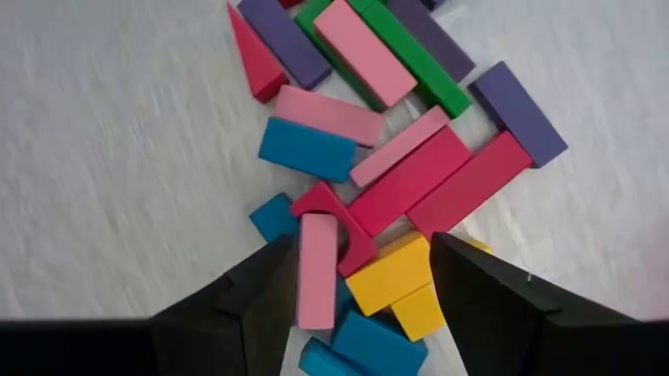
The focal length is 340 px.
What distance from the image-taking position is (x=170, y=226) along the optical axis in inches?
10.22

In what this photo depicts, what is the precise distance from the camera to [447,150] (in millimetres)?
234

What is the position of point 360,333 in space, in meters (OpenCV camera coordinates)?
(0.018, 0.098, 0.228)

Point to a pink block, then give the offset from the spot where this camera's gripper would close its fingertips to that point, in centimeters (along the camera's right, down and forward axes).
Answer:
(317, 268), offset (-2.1, 3.4, 11.6)

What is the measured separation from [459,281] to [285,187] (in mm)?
184

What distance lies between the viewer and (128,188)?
0.850ft

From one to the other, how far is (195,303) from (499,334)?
0.060 meters

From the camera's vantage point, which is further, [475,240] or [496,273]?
[475,240]

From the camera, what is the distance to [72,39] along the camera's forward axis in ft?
0.835

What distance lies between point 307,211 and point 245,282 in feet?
0.522

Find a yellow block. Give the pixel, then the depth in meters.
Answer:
[392,274], 0.224 meters

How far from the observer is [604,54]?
9.51 inches

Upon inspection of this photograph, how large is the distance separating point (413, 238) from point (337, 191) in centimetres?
6.5

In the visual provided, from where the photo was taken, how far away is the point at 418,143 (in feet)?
0.745

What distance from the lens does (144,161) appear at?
25.8cm

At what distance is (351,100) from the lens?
0.817 feet

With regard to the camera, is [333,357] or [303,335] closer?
[333,357]

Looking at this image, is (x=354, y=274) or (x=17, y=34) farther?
(x=17, y=34)

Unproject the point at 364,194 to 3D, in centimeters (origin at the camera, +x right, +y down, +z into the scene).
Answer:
(2.1, 0.4, 23.7)
